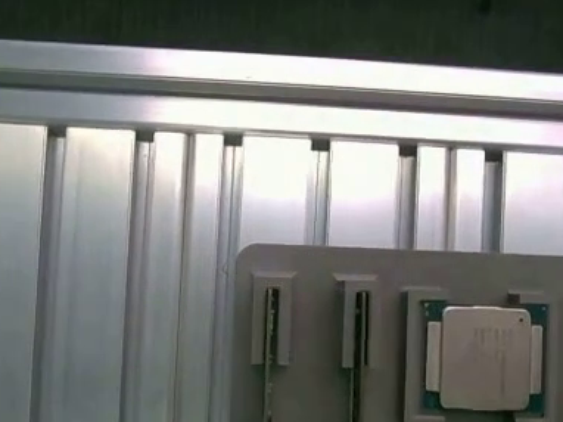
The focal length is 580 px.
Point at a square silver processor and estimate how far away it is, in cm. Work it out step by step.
Position in the image: (485, 341)
Edges: (486, 307), (486, 410)
Size in the image = 410 - 307 = 103 px
True size ≈ 4.3 cm
Depth = focal length * true size / size in the image = 580 * 4.3 / 103 = 24.2 cm
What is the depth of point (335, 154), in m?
0.26
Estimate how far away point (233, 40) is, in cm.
111.1
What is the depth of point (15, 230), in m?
0.26
